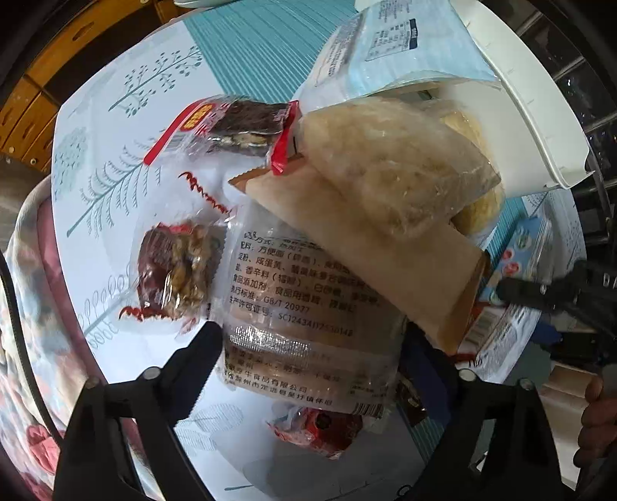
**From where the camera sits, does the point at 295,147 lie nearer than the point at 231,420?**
yes

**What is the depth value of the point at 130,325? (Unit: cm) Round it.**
13

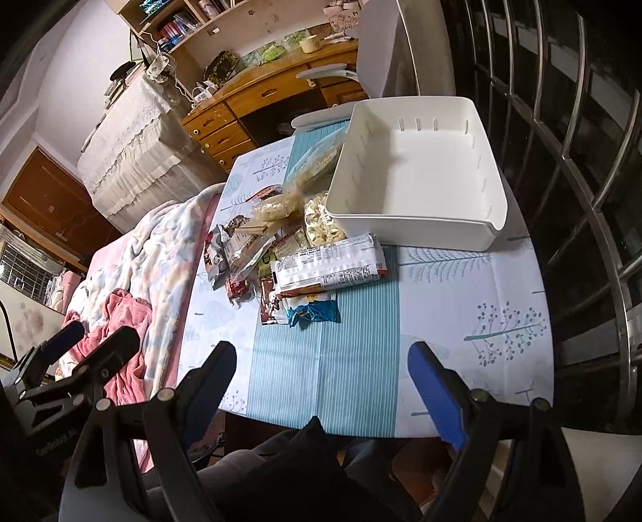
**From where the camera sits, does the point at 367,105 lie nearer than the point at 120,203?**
yes

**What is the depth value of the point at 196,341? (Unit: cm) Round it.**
44

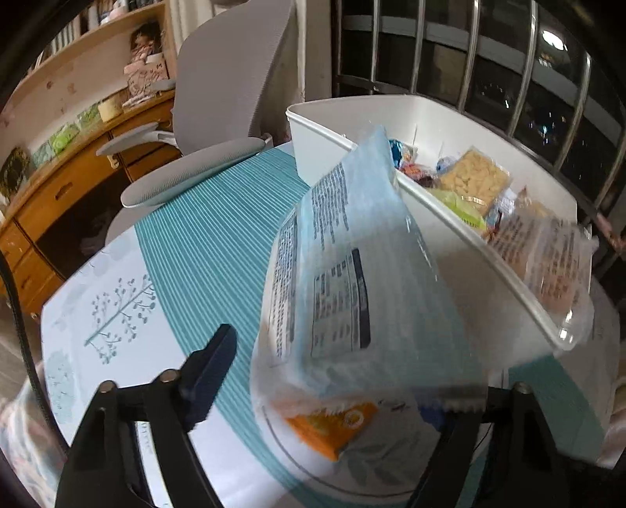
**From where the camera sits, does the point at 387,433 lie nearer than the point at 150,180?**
yes

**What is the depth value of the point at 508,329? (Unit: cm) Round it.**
10

